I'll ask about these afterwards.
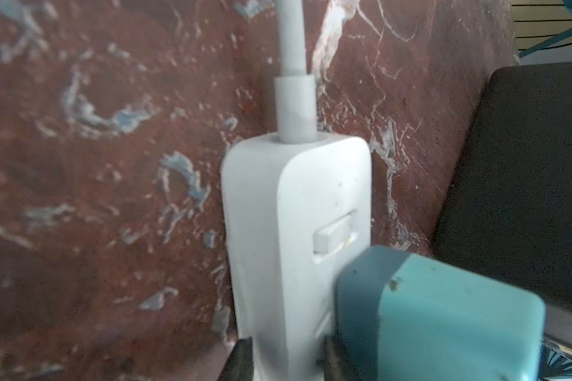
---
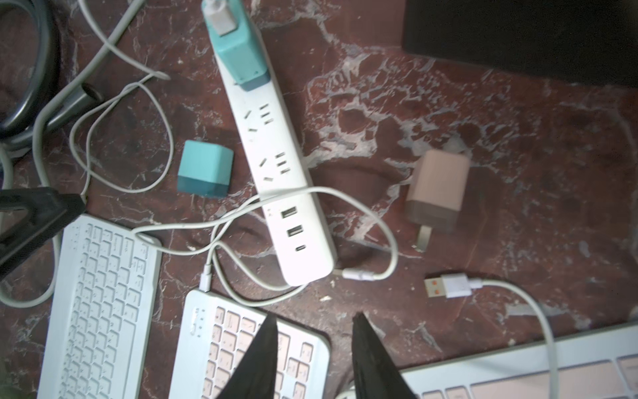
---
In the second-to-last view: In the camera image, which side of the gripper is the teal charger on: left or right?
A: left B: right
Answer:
B
